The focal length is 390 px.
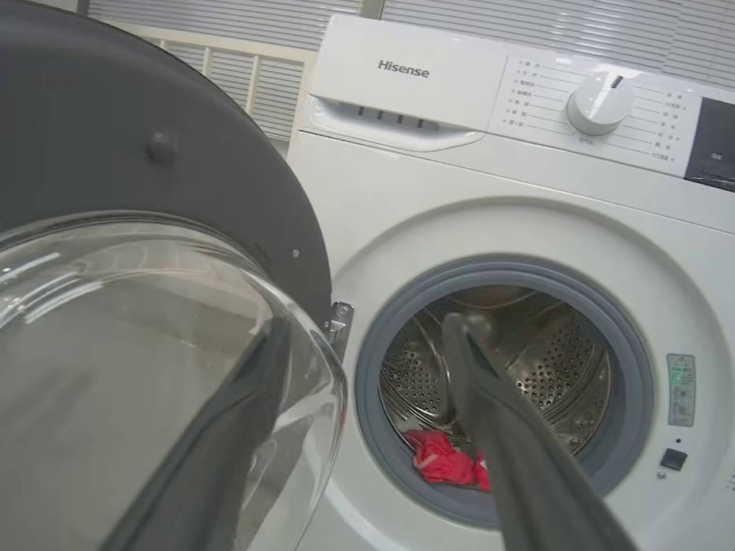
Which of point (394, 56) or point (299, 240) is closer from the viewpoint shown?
point (299, 240)

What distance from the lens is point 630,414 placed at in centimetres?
41.6

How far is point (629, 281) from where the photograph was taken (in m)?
0.403

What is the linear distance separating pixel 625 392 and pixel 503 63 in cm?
37.6

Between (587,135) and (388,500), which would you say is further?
(388,500)

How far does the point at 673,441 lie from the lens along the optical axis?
41.2 centimetres

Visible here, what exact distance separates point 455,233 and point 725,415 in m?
0.345

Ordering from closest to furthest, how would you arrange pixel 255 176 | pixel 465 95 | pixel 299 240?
pixel 255 176 → pixel 299 240 → pixel 465 95

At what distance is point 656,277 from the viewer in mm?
394

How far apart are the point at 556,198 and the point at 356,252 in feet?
0.718

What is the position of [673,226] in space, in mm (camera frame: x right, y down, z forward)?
(300, -48, 373)

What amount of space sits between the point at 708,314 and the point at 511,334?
1.319 ft

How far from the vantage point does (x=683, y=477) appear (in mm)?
412

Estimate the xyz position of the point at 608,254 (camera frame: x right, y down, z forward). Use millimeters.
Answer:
(254, -21, 403)

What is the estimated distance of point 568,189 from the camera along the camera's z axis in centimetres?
39.2

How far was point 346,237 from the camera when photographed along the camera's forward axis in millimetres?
447

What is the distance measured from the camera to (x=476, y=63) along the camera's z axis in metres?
0.399

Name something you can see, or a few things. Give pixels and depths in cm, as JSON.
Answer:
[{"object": "washing machine", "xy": [571, 225], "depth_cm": 40.7}]
